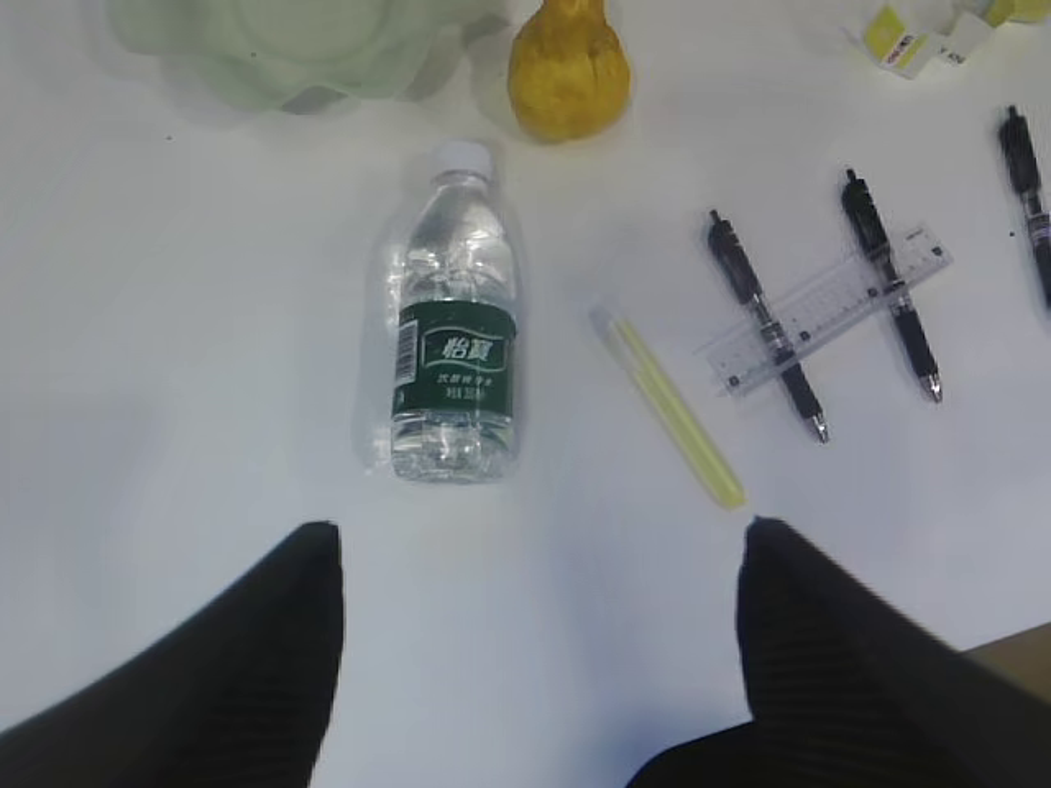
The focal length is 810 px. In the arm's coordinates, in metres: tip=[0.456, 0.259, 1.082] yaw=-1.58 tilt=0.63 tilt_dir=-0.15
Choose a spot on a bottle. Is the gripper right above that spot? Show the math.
Bottle: pixel (457, 294)
Spot straight below the gripper: (469, 578)
Error right in the image ~ -0.011 m
Error up in the image ~ 0.134 m
Image right, in the arm's axes = (cos(yaw), sin(yaw)) = (cos(-1.58), sin(-1.58)) = (-0.009, -1.000)
Image up, in the arm's axes = (-sin(yaw), cos(yaw)) = (1.000, -0.009)
Move = error right * image right + error up * image up = -0.011 * (-0.009, -1.000) + 0.134 * (1.000, -0.009) = (0.134, 0.010) m
New position = tip + move = (0.456, 0.259) + (0.134, 0.010) = (0.590, 0.269) m
Distance to move = sqrt(0.134**2 + 0.010**2) = 0.134 m
Lined up (within 0.02 m)? 0.134 >= 0.02, so no
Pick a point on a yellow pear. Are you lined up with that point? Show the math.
Yellow pear: pixel (570, 73)
Spot straight below the gripper: (469, 578)
Error right in the image ~ 0.045 m
Error up in the image ~ 0.259 m
Image right, in the arm's axes = (cos(yaw), sin(yaw)) = (cos(-1.58), sin(-1.58)) = (-0.009, -1.000)
Image up, in the arm's axes = (-sin(yaw), cos(yaw)) = (1.000, -0.009)
Move = error right * image right + error up * image up = 0.045 * (-0.009, -1.000) + 0.259 * (1.000, -0.009) = (0.259, -0.047) m
New position = tip + move = (0.456, 0.259) + (0.259, -0.047) = (0.715, 0.212) m
Distance to move = sqrt(0.259**2 + (-0.047)**2) = 0.263 m
Lined up (within 0.02 m)? 0.263 >= 0.02, so no
